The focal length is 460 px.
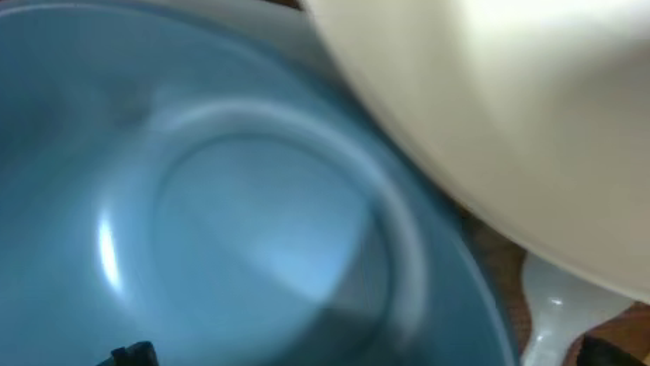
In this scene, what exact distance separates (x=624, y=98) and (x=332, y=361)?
0.411ft

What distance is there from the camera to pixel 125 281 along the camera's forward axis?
17.5 centimetres

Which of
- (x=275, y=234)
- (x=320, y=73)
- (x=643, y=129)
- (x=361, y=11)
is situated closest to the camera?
(x=361, y=11)

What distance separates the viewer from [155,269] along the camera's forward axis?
0.178m

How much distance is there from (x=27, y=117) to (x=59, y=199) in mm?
35

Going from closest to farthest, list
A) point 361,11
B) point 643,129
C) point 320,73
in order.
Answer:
point 361,11
point 643,129
point 320,73

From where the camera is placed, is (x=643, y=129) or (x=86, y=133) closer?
(x=643, y=129)

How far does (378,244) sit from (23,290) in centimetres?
11.6

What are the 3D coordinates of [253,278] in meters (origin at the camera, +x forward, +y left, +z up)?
(0.170, 0.026, -0.036)

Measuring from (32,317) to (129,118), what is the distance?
76 millimetres

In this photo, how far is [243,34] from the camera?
0.142 metres

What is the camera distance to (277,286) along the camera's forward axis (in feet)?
0.551

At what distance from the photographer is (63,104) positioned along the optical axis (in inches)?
5.01

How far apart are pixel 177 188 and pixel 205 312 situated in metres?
0.051

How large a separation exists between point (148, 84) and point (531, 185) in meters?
0.101

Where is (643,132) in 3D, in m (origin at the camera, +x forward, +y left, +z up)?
(0.099, -0.073, 0.012)

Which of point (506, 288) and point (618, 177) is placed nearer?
point (618, 177)

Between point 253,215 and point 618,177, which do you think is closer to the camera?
point 618,177

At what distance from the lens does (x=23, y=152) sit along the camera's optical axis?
135mm

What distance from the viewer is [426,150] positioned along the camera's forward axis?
70mm

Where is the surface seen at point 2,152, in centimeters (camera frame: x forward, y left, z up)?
(13.1, 8.9, 0.8)

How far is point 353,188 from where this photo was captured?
143mm

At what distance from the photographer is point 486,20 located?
0.117 m
